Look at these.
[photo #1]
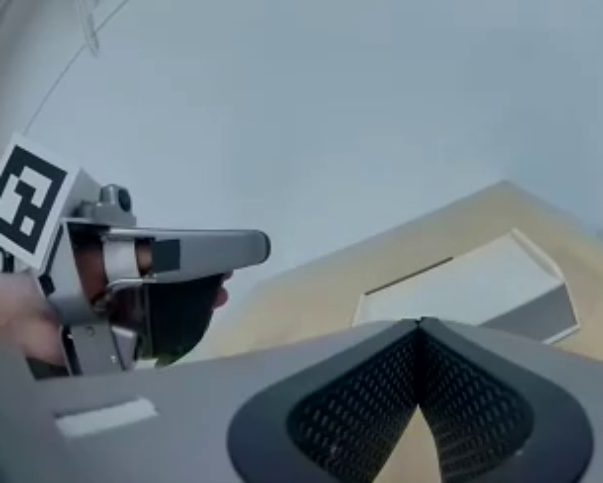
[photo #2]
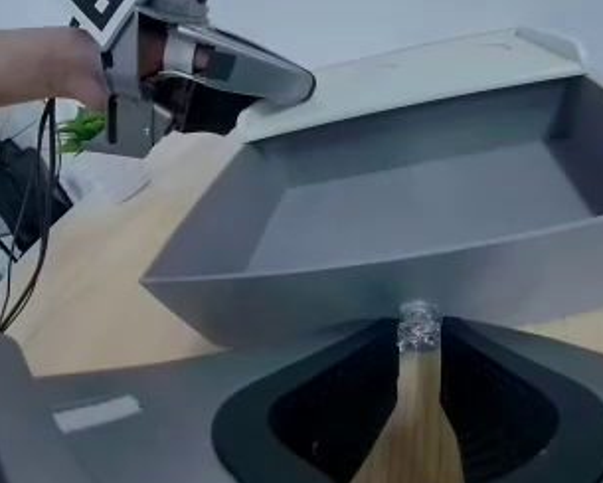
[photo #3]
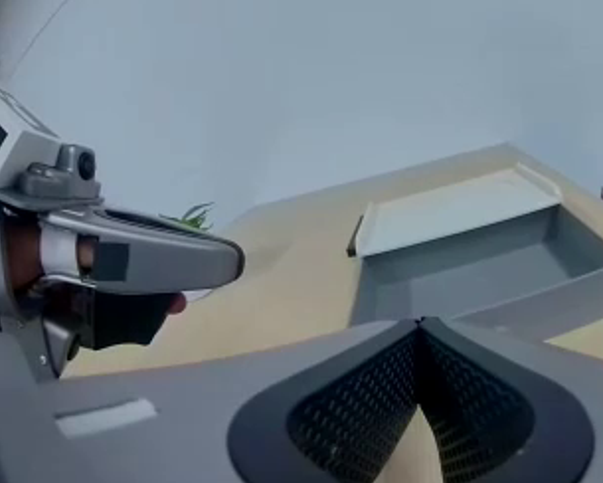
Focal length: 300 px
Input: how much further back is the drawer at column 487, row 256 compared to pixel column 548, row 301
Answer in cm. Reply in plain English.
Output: Estimated 13.2 cm.
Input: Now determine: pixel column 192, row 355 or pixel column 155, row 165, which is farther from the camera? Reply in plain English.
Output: pixel column 155, row 165
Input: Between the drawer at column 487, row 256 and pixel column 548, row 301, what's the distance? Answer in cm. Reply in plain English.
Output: 13.9 cm or so.
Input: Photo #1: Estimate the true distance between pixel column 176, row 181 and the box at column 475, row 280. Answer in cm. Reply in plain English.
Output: roughly 124.4 cm
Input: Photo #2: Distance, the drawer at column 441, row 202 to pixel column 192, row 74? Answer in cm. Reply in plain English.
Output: About 19.0 cm.
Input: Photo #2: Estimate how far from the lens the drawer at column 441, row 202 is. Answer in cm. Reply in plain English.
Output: The depth is 16.9 cm.
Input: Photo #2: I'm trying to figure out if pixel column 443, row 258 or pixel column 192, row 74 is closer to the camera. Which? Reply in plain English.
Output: It looks like pixel column 443, row 258 is nearer.
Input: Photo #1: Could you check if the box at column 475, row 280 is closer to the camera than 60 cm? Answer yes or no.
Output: Yes
